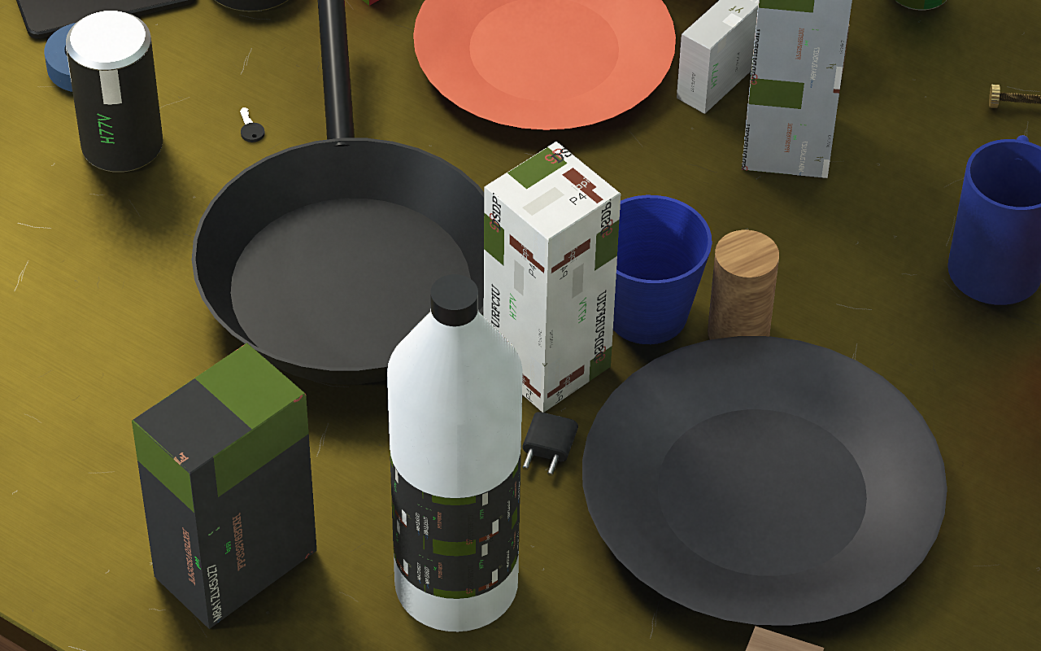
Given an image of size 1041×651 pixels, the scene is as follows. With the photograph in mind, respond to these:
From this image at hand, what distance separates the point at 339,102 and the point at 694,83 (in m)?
0.292

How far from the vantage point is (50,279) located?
219.3cm

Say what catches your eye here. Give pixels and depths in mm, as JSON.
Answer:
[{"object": "mug", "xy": [999, 224], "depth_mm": 2123}, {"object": "cup", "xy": [663, 256], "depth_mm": 2174}]

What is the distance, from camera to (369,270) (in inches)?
86.53

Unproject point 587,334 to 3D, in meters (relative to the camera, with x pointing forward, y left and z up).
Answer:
(2.086, -0.050, -0.006)

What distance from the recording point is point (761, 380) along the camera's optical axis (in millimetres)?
2122

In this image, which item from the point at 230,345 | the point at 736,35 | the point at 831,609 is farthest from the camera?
the point at 736,35

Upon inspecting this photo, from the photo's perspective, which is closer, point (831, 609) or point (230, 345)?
point (831, 609)

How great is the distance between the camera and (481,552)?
1919 mm

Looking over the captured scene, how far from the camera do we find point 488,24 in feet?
7.810

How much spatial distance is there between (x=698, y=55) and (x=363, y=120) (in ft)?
0.911

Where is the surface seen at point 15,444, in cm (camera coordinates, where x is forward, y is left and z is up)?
(208.7, 37.3, -8.8)

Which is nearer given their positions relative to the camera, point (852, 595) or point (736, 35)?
point (852, 595)

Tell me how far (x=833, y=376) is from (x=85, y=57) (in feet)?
2.045

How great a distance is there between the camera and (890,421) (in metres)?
2.091

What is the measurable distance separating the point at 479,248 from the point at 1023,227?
0.416m

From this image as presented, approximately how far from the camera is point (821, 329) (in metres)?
2.170

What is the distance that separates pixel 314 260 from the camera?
220.4 cm
